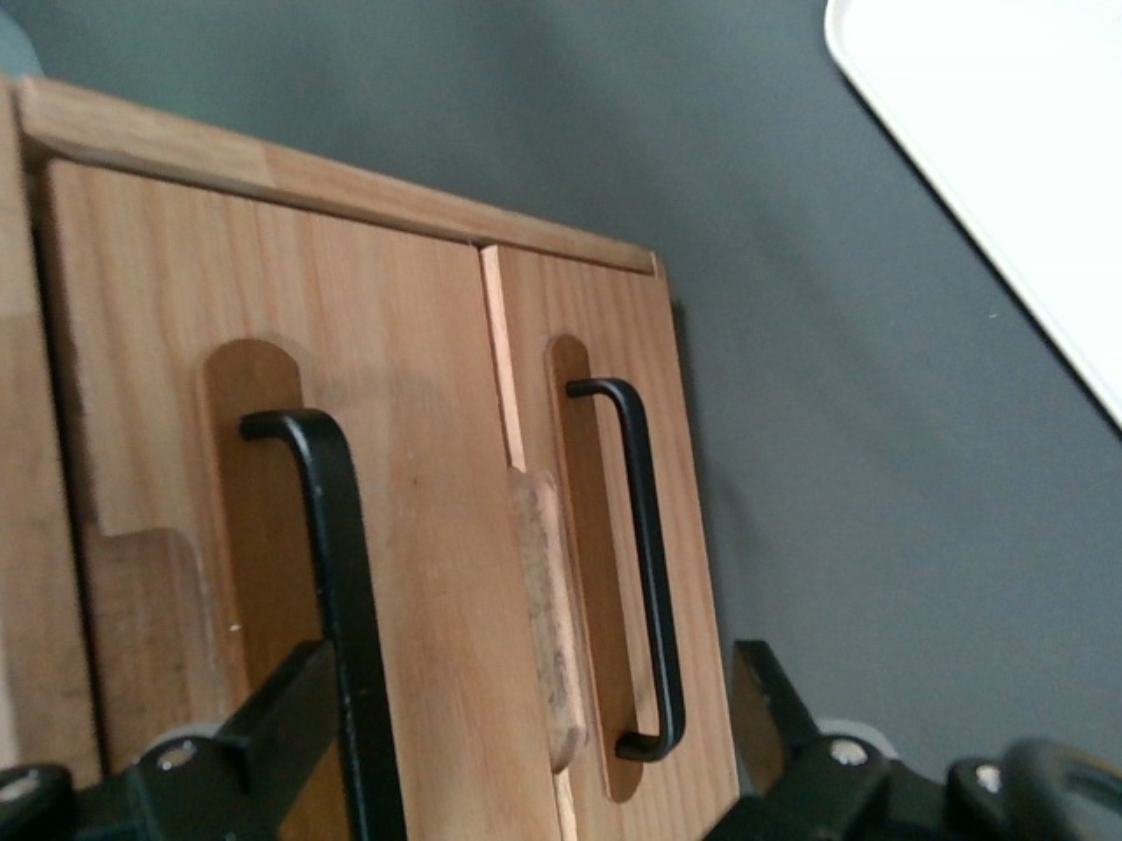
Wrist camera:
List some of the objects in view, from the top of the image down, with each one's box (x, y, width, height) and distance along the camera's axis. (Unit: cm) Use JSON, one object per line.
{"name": "white panel", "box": [826, 0, 296, 424], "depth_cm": 30.2}
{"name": "wooden cabinet", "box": [0, 81, 736, 758], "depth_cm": 17.3}

